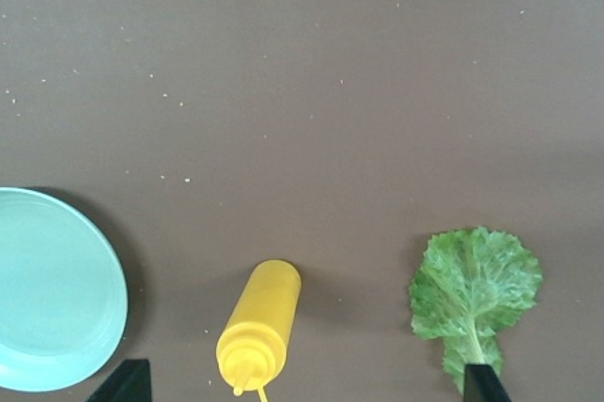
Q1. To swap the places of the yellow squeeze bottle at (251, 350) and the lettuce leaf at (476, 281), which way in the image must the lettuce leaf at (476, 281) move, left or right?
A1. left

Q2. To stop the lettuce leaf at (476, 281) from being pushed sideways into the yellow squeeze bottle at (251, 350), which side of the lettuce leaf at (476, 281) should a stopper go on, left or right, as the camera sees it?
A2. left

